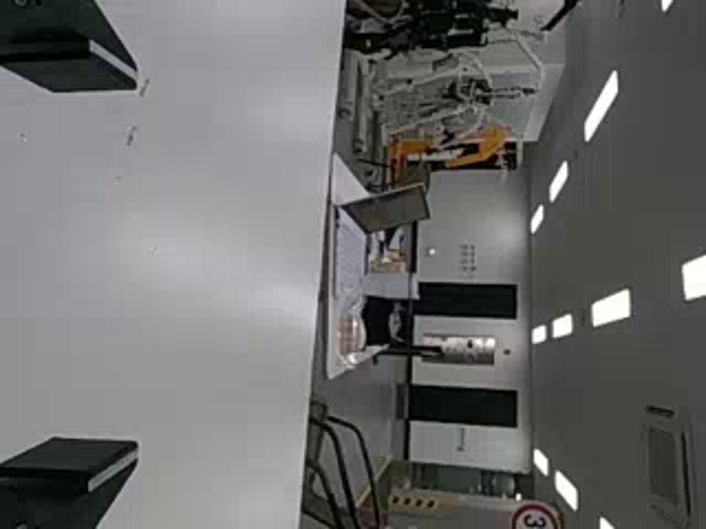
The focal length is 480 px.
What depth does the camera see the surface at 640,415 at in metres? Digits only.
4.14
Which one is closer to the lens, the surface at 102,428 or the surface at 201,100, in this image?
surface at 102,428
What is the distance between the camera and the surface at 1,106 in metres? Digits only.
0.22
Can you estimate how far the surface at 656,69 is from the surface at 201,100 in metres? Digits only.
4.72
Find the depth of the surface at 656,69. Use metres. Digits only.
3.94
